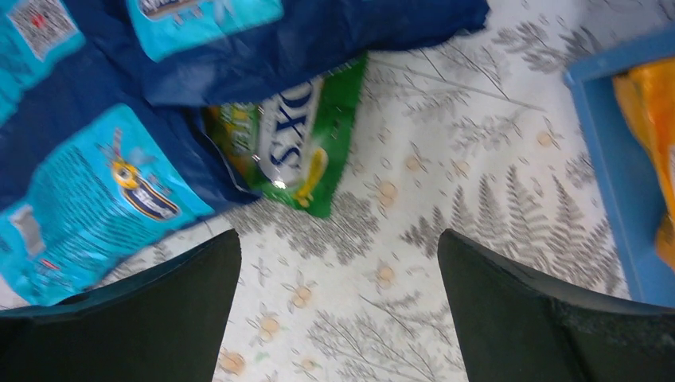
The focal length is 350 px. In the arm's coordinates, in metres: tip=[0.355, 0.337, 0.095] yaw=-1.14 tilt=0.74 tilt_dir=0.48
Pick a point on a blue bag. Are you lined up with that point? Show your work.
Blue bag: at (115, 174)
Going straight down, the gripper lands at: (345, 203)
Error right in the image: about -0.119 m
Error up in the image: about 0.025 m
Image right, in the arm's axes = (cos(yaw), sin(yaw)) = (cos(-1.14), sin(-1.14)) = (0.418, -0.909)
Image up, in the arm's axes = (-sin(yaw), cos(yaw)) = (0.909, 0.418)
Move = error right * image right + error up * image up = -0.119 * (0.418, -0.909) + 0.025 * (0.909, 0.418) = (-0.027, 0.119) m
New position = tip + move = (0.355, 0.337) + (-0.027, 0.119) = (0.328, 0.456) m
Distance to move = sqrt((-0.027)^2 + 0.119^2) = 0.122 m
Lined up (within 0.02 m)? 0.122 >= 0.02, so no
